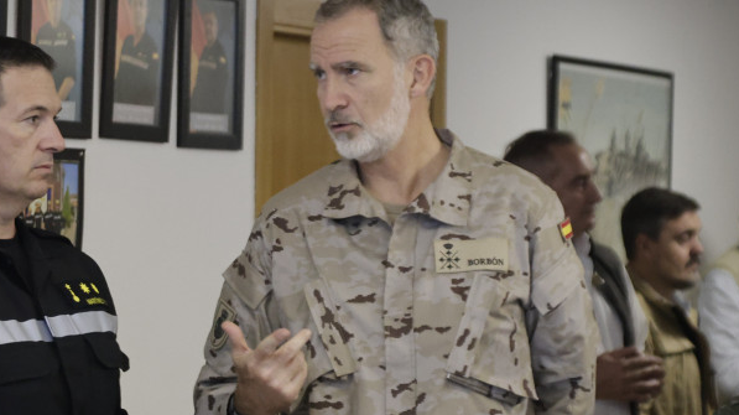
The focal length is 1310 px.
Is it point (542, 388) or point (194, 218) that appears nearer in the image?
point (542, 388)

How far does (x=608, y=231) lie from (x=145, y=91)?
9.58ft

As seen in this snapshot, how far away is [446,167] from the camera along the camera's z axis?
2.51m

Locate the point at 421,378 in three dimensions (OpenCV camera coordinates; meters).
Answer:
(0.09, 0.31, 2.38)

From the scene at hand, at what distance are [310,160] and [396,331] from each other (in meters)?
2.75

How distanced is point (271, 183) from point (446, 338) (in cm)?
261

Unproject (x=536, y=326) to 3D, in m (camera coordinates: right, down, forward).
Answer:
(0.32, 0.23, 2.50)

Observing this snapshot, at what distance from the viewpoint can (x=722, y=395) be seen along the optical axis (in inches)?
178

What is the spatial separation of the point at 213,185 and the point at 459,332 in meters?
2.42

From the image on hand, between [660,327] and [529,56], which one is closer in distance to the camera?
[660,327]

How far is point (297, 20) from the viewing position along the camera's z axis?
494 centimetres

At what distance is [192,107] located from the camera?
180 inches

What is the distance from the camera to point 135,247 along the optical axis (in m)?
4.38

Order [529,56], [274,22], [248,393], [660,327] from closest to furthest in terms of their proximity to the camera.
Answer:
[248,393], [660,327], [274,22], [529,56]

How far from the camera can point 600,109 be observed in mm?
6583

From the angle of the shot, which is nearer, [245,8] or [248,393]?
[248,393]

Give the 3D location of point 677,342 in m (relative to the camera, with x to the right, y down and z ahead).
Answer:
(0.95, 0.42, 4.05)

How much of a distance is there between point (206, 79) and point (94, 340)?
2.40 metres

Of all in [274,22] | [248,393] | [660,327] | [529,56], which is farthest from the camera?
[529,56]

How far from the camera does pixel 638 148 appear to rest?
22.4 feet

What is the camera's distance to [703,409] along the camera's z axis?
4145mm

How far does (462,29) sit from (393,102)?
3350 mm

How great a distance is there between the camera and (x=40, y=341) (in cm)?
223
